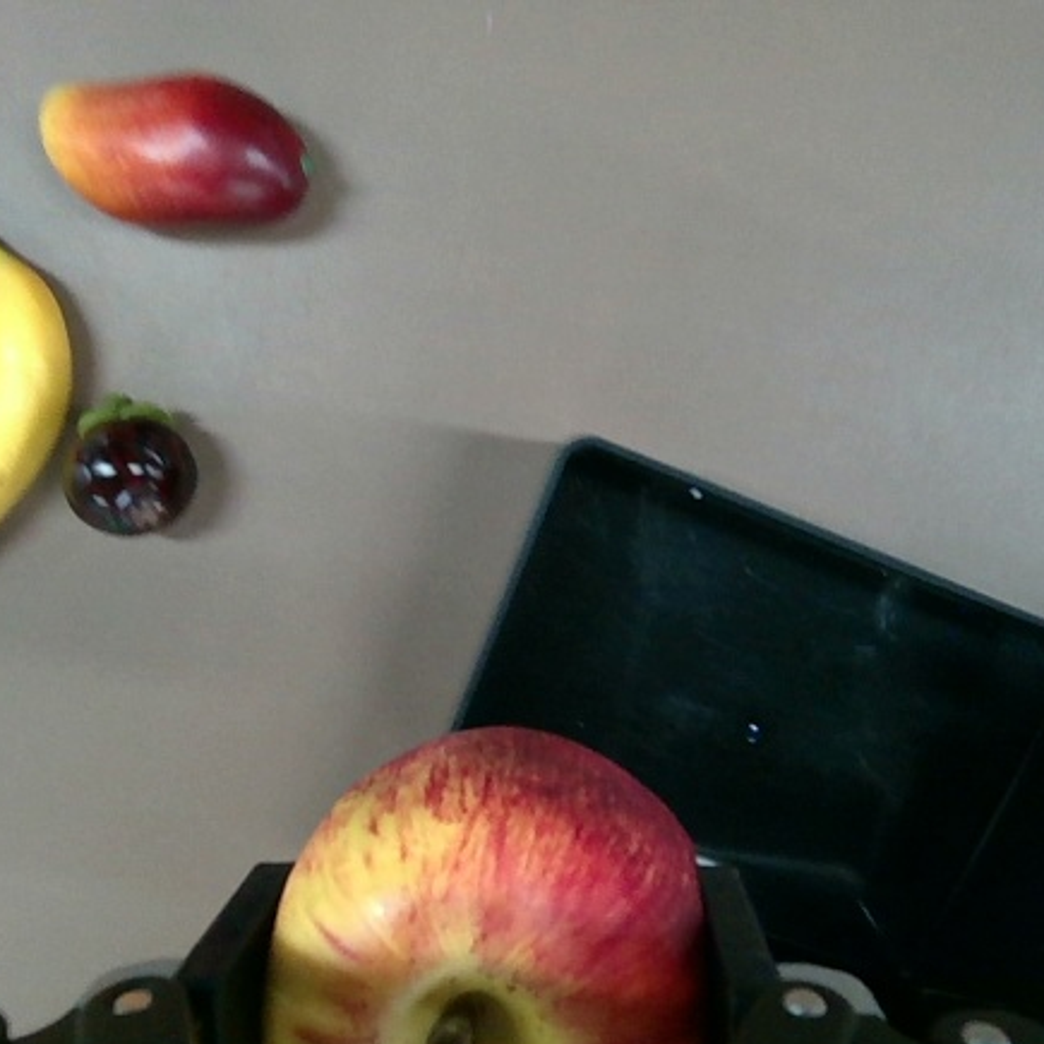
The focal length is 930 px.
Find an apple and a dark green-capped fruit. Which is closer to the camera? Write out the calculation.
Apple: at (488, 961), depth ≈ 12.6 cm
Dark green-capped fruit: at (130, 469), depth ≈ 43.7 cm
Depths: 12.6 < 43.7
Closer to the camera: apple
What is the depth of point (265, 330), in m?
0.472
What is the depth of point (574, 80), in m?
0.450
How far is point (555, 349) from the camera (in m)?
0.475
